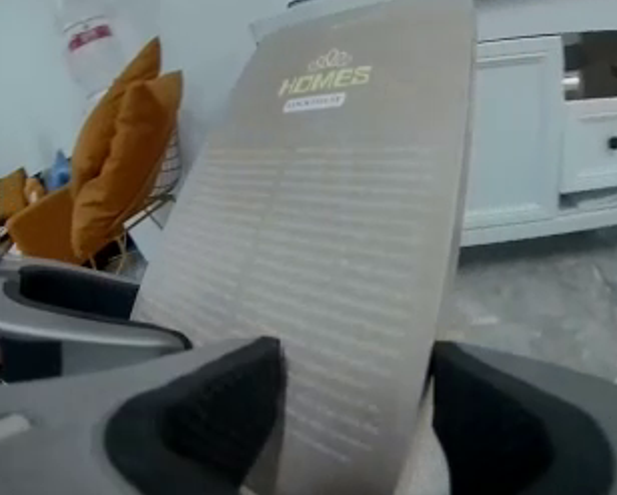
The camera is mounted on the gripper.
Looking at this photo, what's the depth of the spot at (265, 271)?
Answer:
0.118 m.
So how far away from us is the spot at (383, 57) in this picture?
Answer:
0.118 m.
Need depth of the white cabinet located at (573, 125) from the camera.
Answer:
0.446 m.
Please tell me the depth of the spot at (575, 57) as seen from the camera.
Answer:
0.448 m.
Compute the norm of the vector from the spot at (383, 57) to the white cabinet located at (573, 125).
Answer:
0.622 m.
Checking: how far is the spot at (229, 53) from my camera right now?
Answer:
1.037 m.
